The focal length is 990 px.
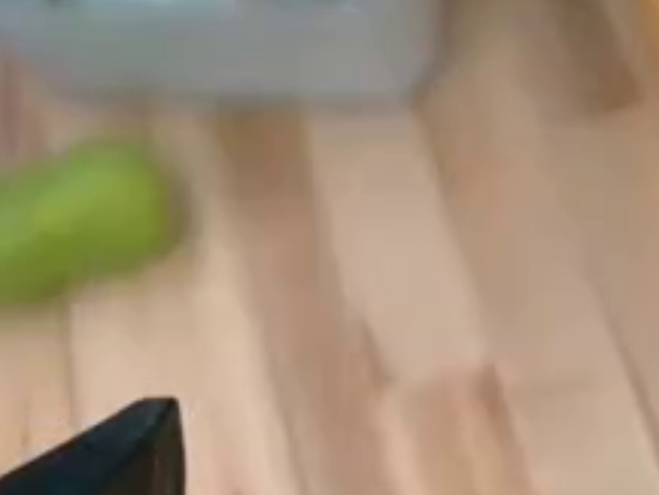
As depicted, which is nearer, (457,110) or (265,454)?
(265,454)

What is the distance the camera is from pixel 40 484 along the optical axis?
8.4cm

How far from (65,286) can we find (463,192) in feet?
0.541

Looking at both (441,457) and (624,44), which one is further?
(624,44)

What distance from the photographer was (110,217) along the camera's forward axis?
0.373 metres

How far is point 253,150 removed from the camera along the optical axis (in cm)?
40.9

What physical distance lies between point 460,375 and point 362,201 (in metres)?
0.081

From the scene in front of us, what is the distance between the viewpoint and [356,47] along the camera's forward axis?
35.7 centimetres

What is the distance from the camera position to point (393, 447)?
34.8 cm

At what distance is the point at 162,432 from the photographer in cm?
9.8

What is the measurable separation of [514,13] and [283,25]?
112mm

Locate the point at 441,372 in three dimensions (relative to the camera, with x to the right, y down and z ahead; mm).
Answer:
(41, 45, 355)

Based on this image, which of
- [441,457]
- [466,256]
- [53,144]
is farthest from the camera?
[53,144]

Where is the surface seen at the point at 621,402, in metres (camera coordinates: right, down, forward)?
(0.101, 0.054, 0.336)

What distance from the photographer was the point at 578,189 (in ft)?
1.214

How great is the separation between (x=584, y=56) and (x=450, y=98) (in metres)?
0.056

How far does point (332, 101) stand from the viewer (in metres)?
0.403

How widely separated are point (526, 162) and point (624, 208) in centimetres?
4.1

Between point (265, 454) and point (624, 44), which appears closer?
point (265, 454)

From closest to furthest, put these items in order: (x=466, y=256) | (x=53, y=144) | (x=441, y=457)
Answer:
(x=441, y=457)
(x=466, y=256)
(x=53, y=144)

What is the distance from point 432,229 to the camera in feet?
1.238

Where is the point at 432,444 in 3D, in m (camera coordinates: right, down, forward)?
(0.037, 0.070, 0.345)
